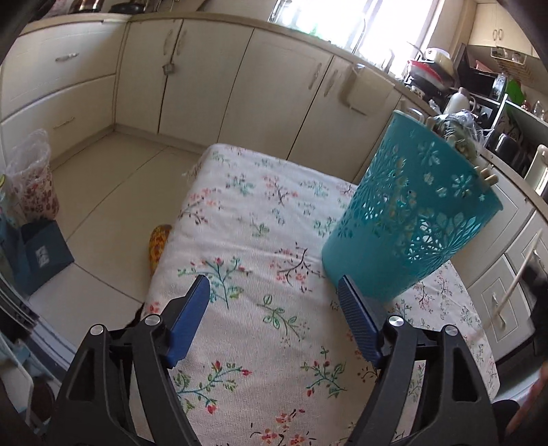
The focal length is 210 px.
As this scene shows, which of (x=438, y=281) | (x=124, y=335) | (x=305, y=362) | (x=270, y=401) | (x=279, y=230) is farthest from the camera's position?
(x=438, y=281)

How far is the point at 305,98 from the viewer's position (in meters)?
0.831

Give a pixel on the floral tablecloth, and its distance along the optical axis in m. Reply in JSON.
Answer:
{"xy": [260, 240], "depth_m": 0.202}

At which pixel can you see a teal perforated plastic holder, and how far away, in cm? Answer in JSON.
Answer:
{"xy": [407, 213], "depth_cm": 12.5}

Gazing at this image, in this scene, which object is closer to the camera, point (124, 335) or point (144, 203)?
point (124, 335)

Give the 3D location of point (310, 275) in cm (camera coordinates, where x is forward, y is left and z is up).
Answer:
(19.4, -3.6, -5.0)

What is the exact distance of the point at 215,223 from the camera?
19.5cm

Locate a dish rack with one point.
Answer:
(431, 69)

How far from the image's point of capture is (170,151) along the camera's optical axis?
1.035m

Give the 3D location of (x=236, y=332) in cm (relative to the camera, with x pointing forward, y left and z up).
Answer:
(13.0, 2.4, -7.5)

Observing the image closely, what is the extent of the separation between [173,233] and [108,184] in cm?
84.8

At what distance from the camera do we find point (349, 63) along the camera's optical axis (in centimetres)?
69.0

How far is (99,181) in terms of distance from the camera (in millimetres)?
701

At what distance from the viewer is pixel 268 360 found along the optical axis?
0.122 metres

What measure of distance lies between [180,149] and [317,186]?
100.1 centimetres

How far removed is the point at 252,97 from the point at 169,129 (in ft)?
1.593

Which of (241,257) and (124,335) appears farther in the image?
(241,257)

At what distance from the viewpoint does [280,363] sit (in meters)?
0.122

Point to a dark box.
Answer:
(45, 254)

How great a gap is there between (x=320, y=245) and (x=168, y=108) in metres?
1.089

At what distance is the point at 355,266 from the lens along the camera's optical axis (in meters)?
0.171

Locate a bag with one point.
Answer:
[34, 178]
